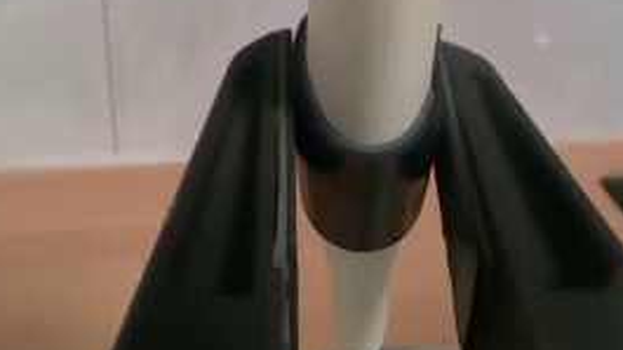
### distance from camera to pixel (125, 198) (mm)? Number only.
716

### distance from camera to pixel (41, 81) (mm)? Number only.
734

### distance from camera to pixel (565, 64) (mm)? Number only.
835

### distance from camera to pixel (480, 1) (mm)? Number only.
758

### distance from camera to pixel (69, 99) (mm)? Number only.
755

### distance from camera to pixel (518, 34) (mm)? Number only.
795

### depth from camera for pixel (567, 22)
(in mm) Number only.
795

